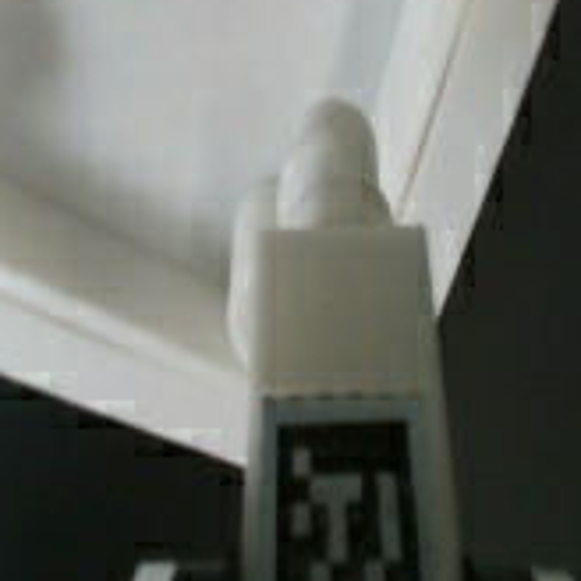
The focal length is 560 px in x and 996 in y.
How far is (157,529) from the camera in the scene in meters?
0.273

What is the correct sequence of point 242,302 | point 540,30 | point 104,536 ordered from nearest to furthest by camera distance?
point 540,30
point 242,302
point 104,536

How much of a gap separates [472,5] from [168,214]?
0.110 meters

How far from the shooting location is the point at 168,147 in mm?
190

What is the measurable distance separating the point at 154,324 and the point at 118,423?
2.67 inches

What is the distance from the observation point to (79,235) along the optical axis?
195 millimetres

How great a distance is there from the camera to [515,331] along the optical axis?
0.219m

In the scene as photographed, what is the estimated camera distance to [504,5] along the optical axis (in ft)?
0.457

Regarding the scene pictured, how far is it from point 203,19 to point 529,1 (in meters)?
0.093

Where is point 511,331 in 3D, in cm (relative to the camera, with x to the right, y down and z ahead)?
(8.8, 0.9, 21.9)

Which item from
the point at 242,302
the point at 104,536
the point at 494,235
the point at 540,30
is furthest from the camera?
the point at 104,536

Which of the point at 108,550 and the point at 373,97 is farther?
the point at 108,550

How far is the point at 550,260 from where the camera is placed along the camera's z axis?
0.206 m

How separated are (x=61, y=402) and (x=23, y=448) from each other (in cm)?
2.8

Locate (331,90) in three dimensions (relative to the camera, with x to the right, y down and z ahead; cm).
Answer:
(1.3, -3.6, 18.0)

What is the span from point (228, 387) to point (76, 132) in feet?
0.227

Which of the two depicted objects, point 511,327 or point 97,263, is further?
point 511,327

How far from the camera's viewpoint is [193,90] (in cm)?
18.1

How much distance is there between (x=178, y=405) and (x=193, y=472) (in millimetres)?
61

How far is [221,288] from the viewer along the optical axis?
0.678ft

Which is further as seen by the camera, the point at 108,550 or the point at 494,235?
the point at 108,550

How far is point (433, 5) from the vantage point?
0.476ft

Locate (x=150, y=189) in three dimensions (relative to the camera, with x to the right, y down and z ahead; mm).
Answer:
(-48, -20, 196)
